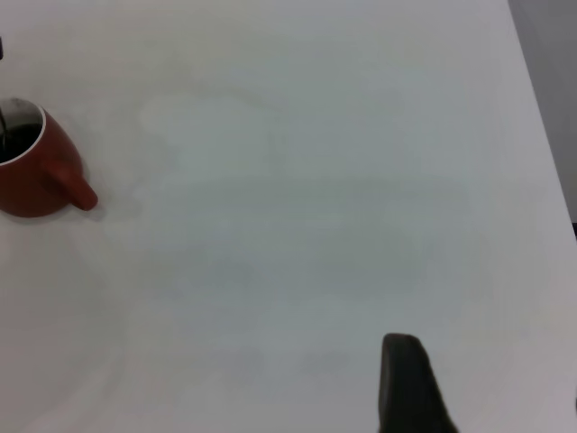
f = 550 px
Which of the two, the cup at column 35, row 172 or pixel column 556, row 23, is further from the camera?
Pixel column 556, row 23

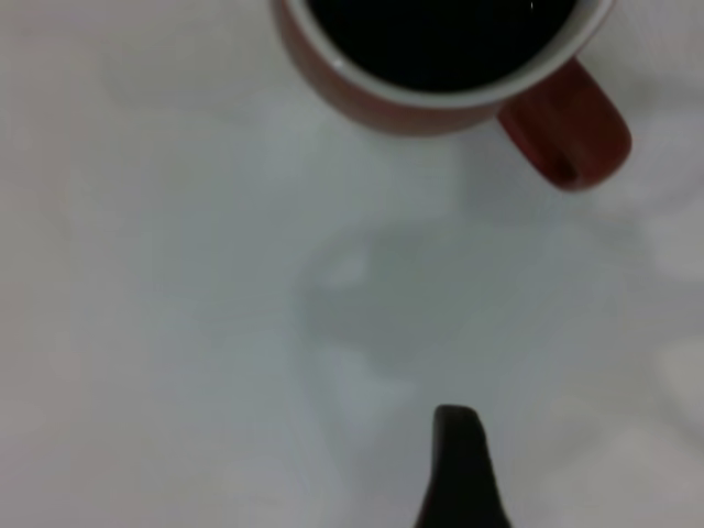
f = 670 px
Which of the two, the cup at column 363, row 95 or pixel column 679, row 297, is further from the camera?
Pixel column 679, row 297

